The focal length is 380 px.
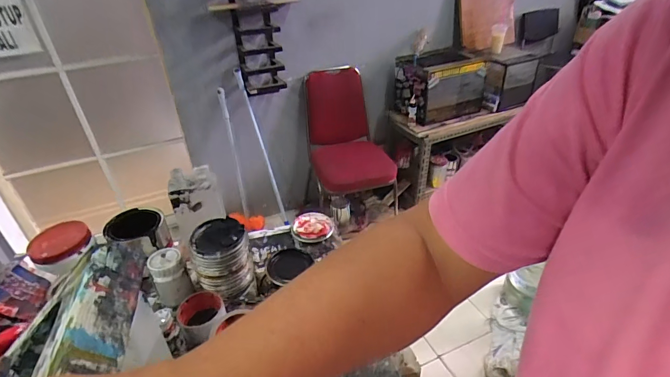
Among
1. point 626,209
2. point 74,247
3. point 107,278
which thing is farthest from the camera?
point 74,247

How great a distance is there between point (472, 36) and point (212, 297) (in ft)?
7.585

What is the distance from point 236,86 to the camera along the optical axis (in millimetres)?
1874

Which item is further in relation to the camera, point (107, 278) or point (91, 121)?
point (91, 121)

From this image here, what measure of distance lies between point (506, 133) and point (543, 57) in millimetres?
2687

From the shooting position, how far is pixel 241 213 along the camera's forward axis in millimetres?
2471

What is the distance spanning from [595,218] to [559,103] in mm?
79

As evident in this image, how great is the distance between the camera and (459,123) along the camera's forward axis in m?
2.229

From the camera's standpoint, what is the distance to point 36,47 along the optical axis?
163.6 cm

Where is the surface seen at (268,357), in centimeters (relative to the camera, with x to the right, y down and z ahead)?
(-3.7, 9.3, 20.8)

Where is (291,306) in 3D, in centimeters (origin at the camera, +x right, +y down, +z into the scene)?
(-2.7, 7.4, 23.7)

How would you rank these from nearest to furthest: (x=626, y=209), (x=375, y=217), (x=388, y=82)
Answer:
(x=626, y=209) < (x=388, y=82) < (x=375, y=217)

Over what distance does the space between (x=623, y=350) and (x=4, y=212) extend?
8.249ft

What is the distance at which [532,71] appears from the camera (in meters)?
2.289

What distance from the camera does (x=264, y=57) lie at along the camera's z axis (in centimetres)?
186.1

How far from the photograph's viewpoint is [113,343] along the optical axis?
236 mm

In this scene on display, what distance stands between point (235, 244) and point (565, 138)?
0.580m

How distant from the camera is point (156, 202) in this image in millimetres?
2313

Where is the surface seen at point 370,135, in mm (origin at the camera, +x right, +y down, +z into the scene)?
(227, -338, 2378)

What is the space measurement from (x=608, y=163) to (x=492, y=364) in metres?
1.504

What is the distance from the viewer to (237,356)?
201 millimetres

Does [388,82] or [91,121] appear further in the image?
[388,82]

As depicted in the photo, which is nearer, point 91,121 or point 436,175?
point 91,121
